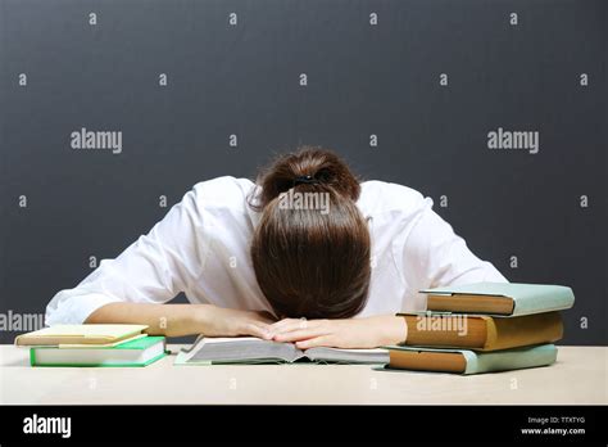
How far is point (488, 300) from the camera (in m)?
2.07
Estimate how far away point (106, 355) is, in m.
2.12
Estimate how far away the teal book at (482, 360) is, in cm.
204.8
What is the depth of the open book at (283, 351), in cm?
214.9
